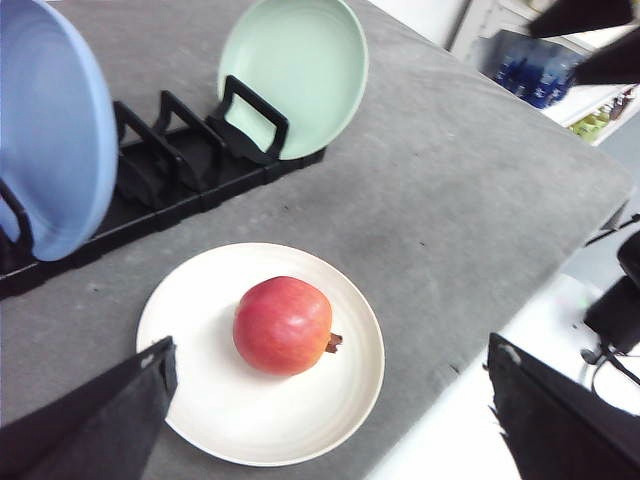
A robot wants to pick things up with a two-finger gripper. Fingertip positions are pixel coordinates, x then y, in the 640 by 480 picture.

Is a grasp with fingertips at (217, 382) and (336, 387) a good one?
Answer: No

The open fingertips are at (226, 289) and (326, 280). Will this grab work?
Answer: No

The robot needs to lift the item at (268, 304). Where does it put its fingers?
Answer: [[229, 310], [334, 342]]

